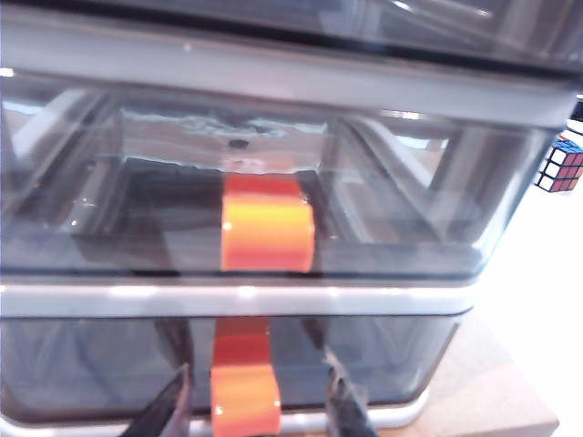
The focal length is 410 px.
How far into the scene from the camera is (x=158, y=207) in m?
0.088

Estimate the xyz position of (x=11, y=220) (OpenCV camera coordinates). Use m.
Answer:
(-0.058, 0.000, 0.084)

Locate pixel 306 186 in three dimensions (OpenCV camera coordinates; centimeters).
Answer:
(0.2, -0.7, 9.1)

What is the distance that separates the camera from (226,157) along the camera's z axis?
8.5cm

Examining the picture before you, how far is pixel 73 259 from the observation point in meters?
0.090

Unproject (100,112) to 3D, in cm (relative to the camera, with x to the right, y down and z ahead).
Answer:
(-3.7, -2.0, 7.7)

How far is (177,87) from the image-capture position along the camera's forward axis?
7.6cm

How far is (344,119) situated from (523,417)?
131 mm

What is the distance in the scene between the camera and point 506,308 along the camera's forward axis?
35.1 cm

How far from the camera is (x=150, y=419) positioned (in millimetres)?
79

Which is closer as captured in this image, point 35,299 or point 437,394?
point 35,299

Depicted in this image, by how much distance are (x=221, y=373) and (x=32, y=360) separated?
0.046m

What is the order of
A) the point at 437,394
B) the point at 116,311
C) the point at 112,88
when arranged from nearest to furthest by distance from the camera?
1. the point at 112,88
2. the point at 116,311
3. the point at 437,394

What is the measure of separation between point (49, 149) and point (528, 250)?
0.470 metres

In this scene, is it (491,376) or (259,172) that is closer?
(259,172)

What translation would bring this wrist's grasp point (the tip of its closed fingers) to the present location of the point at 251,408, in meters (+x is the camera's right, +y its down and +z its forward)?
(-0.002, 0.006, 0.003)

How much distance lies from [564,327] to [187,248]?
0.357m

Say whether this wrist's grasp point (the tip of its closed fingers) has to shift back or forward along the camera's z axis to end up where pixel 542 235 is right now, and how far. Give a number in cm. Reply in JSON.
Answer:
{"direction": "forward", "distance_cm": 38.8}

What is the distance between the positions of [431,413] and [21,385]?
0.124 meters

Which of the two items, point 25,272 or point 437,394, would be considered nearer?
point 25,272

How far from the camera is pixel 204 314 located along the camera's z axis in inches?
3.95

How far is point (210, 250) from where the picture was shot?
0.310 feet

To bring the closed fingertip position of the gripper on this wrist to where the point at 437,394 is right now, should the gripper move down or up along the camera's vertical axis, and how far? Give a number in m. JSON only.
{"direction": "down", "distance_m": 0.025}

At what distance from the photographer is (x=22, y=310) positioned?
92mm

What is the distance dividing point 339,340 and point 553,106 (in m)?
0.076

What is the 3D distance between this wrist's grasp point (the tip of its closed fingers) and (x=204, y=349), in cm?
2.1

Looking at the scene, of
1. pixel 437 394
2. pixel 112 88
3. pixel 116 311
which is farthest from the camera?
pixel 437 394
